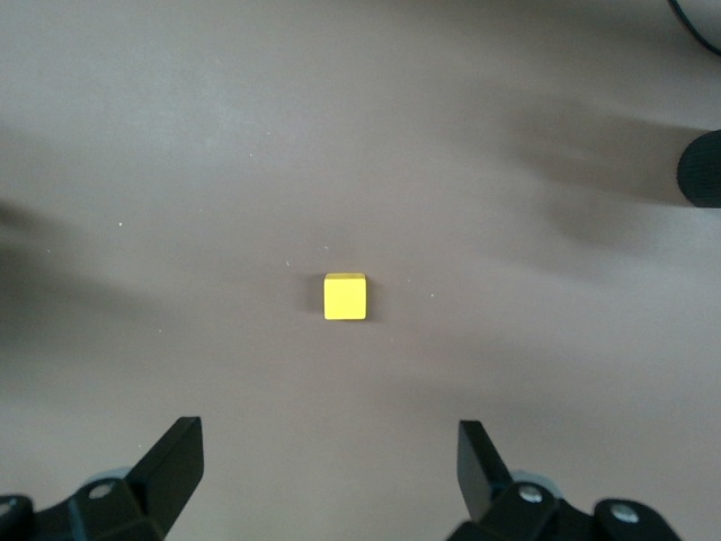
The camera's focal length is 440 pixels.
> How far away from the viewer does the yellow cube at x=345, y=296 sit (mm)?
521 mm.
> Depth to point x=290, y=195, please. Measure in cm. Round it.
55 cm.
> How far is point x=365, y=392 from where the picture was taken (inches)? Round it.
23 in.
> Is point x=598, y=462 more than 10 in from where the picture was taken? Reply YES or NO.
YES.
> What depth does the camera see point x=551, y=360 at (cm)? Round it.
58 cm.
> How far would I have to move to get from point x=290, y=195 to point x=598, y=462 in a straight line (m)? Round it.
0.56 m.
